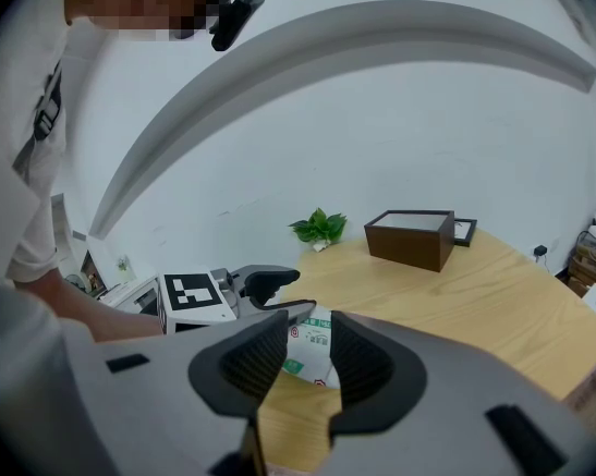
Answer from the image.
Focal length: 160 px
distance from the point at <380, 227> to the point at <398, 87>? In centimetres, please. 50.9
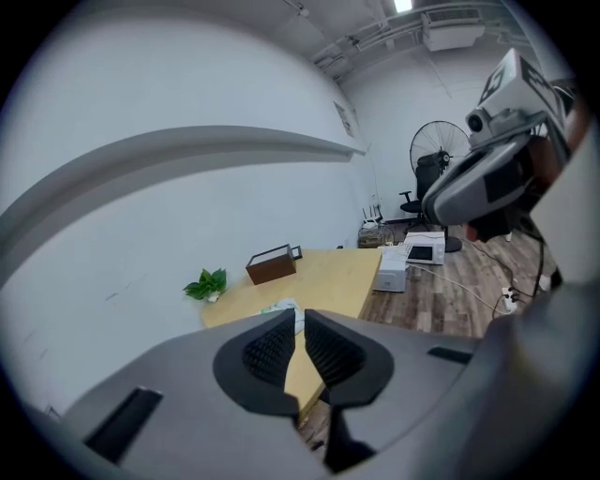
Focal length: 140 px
distance from the point at <381, 130> to the point at <310, 139>? In centimetres, please. 196.9
